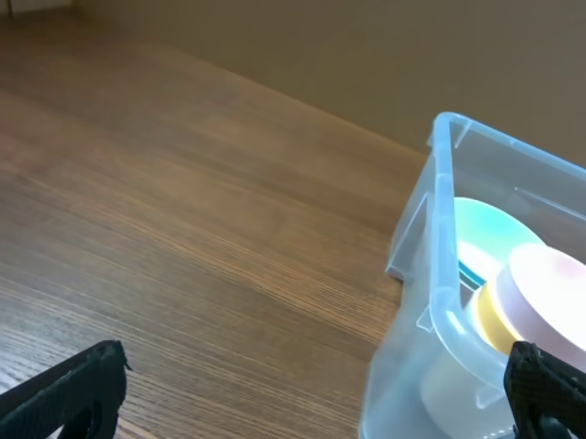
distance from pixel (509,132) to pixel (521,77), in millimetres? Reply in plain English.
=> The actual distance between pixel (509,132) and pixel (521,77) is close to 77mm.
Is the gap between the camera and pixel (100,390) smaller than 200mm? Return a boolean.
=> true
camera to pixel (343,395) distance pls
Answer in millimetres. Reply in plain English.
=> Seen from the camera, pixel (343,395) lies at a depth of 262mm.
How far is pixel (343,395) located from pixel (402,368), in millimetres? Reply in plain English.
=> The direct distance between pixel (343,395) and pixel (402,368) works out to 77mm.
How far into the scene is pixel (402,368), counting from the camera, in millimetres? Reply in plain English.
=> Pixel (402,368) has a depth from the camera of 200mm.
